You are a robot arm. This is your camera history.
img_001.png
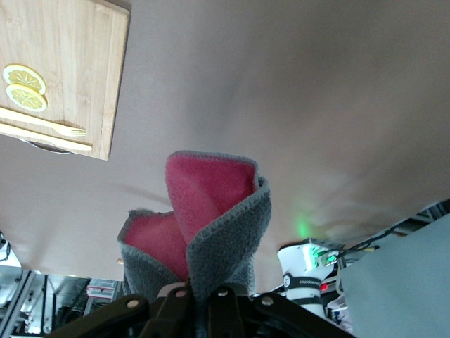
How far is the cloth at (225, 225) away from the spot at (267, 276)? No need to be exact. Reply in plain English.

About 1191 millimeters, straight-line.

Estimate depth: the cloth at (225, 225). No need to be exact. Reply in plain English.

Close to 126 millimeters.

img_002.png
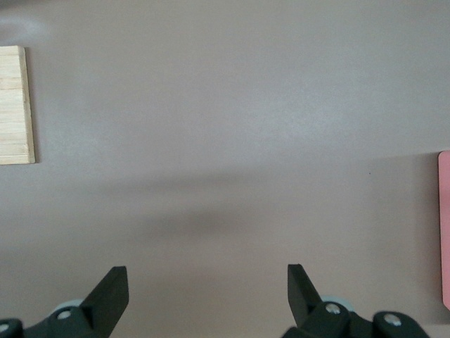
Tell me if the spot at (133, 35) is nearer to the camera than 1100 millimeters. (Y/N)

Y

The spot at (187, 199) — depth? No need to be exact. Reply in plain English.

551 millimeters or so.

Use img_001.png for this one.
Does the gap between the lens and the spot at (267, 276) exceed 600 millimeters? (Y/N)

Y

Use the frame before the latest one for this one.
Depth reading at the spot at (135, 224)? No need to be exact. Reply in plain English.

Close to 194 millimeters.

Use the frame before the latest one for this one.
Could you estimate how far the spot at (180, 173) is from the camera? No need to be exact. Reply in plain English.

About 175 millimeters.

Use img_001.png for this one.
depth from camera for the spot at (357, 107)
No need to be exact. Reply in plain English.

Roughly 478 millimeters from the viewpoint.

